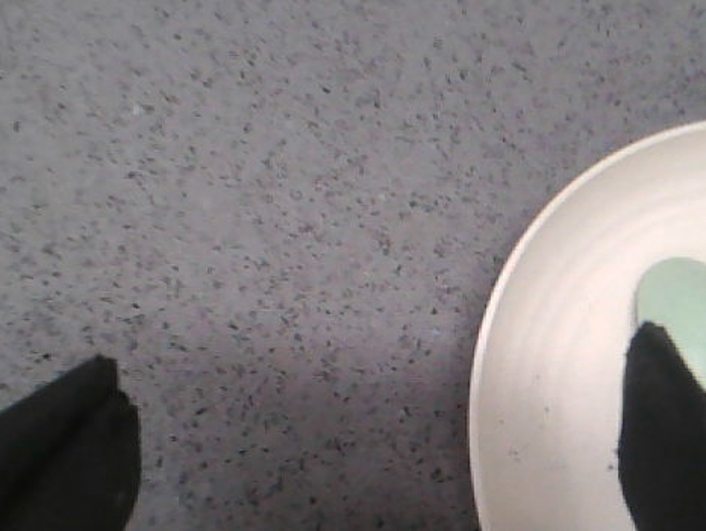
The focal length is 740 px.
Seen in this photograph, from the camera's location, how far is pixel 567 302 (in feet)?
0.823

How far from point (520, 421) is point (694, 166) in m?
0.112

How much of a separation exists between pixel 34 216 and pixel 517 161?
177 mm

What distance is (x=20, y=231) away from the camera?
269mm

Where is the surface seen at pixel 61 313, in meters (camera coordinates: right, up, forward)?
(-0.097, -0.016, 0.256)

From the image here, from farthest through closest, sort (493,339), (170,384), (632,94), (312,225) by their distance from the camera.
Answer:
(632,94) → (312,225) → (170,384) → (493,339)

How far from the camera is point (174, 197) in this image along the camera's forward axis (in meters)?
0.274

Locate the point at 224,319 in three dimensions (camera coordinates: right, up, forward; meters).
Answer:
(-0.043, -0.018, 0.255)

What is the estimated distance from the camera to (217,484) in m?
0.234

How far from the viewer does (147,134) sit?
0.285 metres

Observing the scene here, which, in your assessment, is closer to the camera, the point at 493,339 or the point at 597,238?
the point at 493,339

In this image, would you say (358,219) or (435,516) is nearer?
(435,516)

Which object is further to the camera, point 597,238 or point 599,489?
point 597,238

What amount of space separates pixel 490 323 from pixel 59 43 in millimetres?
205

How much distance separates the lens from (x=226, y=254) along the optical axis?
0.869ft

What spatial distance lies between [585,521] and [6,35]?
10.99 inches

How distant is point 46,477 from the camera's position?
82 millimetres

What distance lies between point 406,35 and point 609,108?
0.088 metres

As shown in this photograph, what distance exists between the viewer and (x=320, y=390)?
245mm

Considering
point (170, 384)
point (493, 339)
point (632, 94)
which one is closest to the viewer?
point (493, 339)

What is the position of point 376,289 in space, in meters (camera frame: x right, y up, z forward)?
(0.008, -0.008, 0.260)

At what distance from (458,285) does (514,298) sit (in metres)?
0.031

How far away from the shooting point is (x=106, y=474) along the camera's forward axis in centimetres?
9.5
